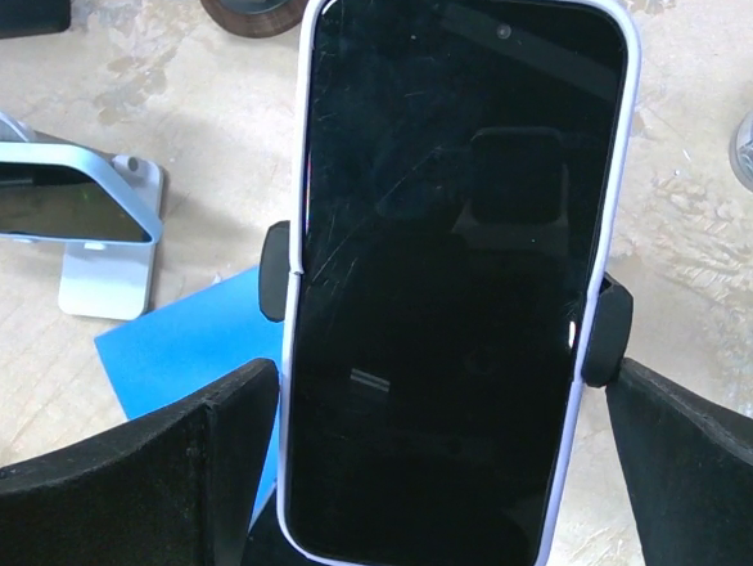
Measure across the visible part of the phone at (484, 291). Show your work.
True size ≈ 8.2 cm
Opposite edges: (289, 283), (628, 297)
Size in pixels = √((628 - 289)² + (297 - 283)²) = 339 px
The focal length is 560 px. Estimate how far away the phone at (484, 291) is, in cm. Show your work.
Distance from the camera = focal length × true size / size in pixels = 560 × 8.2 / 339 = 13.5 cm
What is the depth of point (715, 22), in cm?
34.5
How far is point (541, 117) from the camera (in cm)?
12.3
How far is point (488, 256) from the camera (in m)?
0.131
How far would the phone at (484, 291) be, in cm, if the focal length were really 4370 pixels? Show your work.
Distance from the camera = focal length × true size / size in pixels = 4370 × 8.2 / 339 = 105.7 cm
